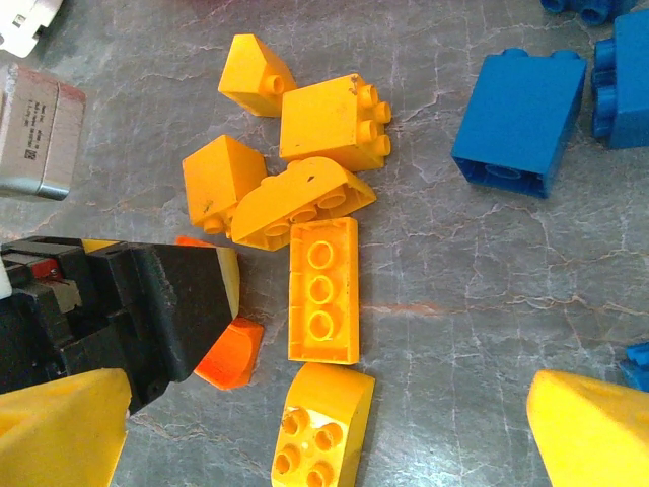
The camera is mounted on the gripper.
In the image, to move the orange curved lego @ (314, 190) to the long orange lego @ (322, 294), is the direction down or up?
=> down
Along the horizontal axis, is the gripper to the left of the blue brick @ (517, 126)? Return a boolean.
=> true
Is the blue brick @ (517, 126) positioned on the right or on the left of the long orange lego @ (322, 294), as seen in the image?
=> right
